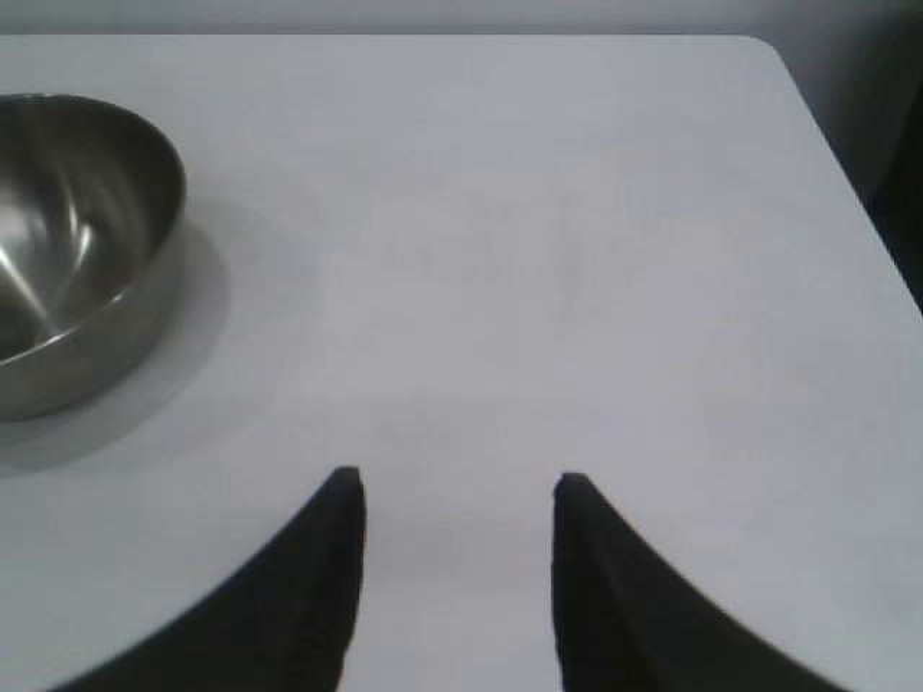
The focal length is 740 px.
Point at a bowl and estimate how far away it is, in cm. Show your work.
Position in the image: (91, 176)
Edges: (93, 100), (93, 392)
Apparent size = 392 - 100 = 292 px
Physical size: about 10.4 cm
Depth = focal length * physical size / apparent size = 740 * 10.4 / 292 = 26.4 cm
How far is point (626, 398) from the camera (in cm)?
25.5
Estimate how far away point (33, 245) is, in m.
0.285
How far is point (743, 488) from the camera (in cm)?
23.3
